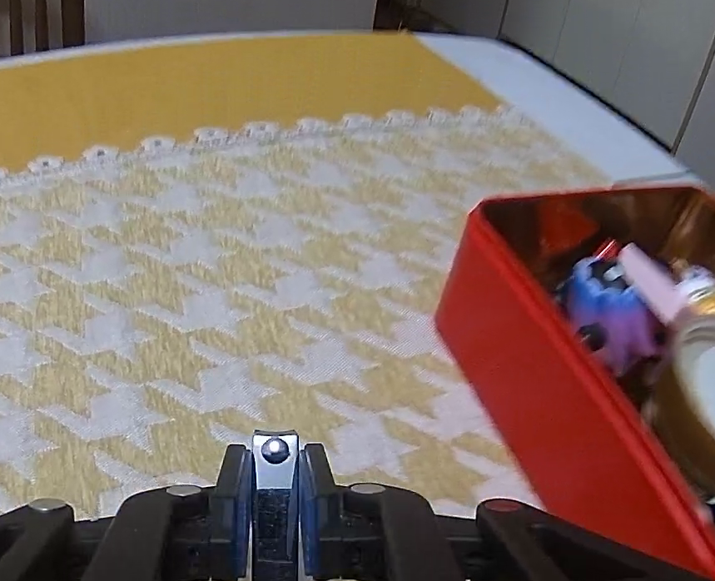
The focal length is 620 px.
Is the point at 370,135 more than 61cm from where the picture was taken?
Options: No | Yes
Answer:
No
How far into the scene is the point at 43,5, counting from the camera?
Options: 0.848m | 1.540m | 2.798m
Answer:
0.848m
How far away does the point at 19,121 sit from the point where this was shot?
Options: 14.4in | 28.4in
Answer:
14.4in
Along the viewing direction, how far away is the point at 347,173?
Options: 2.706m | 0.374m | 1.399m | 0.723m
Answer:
0.374m
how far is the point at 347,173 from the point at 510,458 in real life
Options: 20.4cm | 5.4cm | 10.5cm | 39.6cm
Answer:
20.4cm
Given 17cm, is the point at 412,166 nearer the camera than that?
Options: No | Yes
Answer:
No
